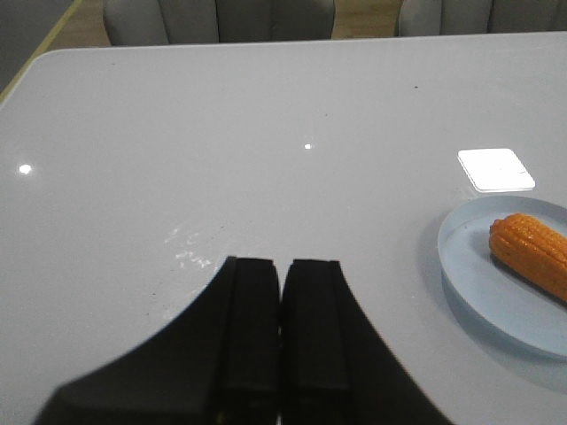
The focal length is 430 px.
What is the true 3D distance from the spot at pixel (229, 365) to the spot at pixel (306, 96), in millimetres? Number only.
613
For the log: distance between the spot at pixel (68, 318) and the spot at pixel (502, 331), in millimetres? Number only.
366
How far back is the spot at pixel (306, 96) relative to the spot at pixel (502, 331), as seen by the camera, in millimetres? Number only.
309
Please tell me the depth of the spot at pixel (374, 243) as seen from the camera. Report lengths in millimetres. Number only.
444
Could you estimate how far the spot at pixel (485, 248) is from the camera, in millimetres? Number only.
437
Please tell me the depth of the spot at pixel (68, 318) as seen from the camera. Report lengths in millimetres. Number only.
384
